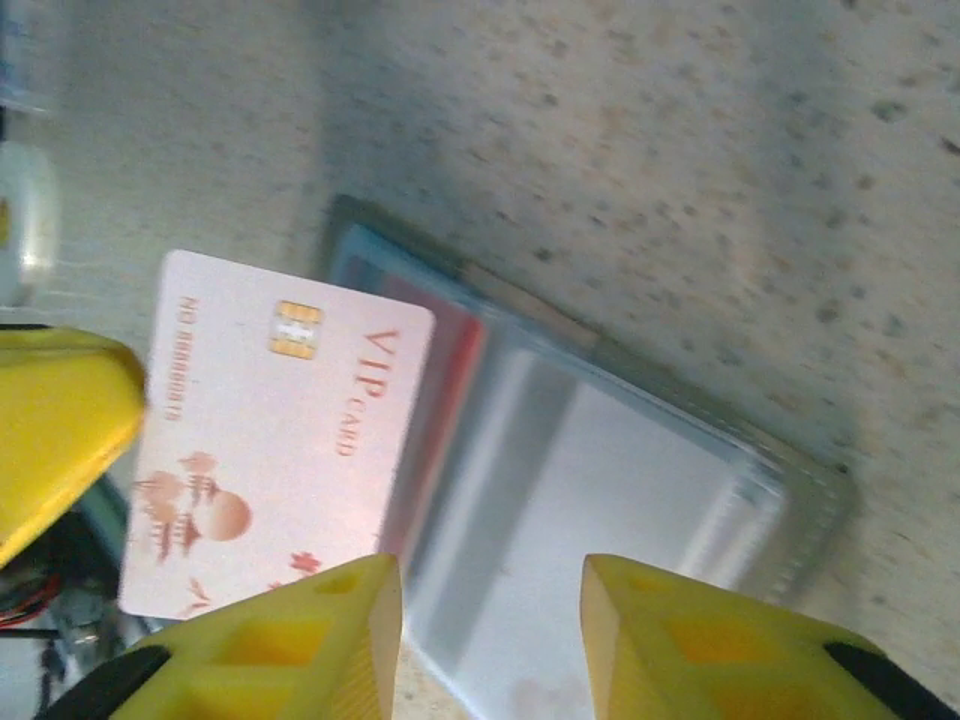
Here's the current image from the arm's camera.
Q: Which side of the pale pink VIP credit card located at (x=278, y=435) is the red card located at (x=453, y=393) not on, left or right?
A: left
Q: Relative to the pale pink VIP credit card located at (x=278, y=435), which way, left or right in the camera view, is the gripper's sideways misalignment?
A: right
